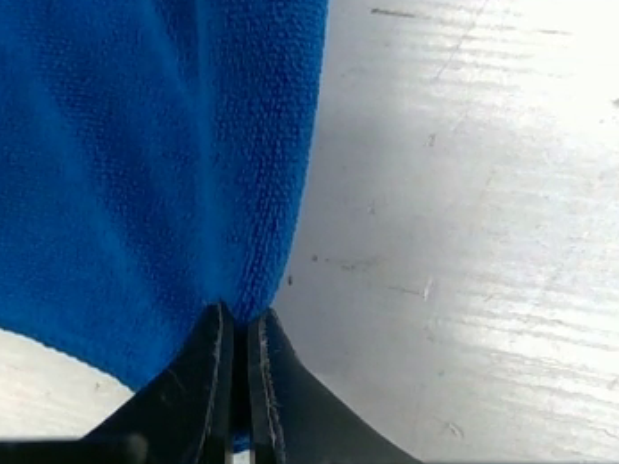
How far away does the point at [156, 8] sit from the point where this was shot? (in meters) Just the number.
0.152
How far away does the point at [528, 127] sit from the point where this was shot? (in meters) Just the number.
0.161
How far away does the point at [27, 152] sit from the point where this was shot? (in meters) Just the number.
0.169
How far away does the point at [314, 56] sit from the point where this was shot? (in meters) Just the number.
0.138
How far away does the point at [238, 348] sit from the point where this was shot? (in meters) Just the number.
0.134
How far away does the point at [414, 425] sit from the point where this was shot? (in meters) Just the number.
0.174
